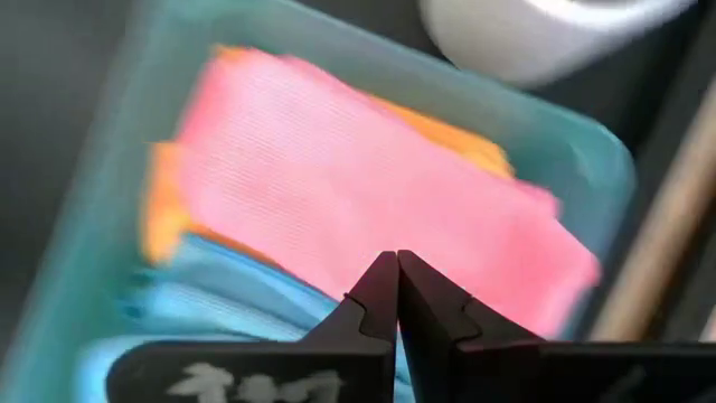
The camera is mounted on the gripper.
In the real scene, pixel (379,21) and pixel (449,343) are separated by 0.184 m, point to point.
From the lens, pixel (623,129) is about 0.199 m away.
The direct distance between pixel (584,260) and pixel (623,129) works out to 0.090 m.
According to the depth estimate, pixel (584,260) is 0.159 m from the camera.
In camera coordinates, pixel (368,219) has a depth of 0.160 m.
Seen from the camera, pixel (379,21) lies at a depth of 0.198 m.
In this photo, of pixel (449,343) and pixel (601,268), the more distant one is pixel (601,268).
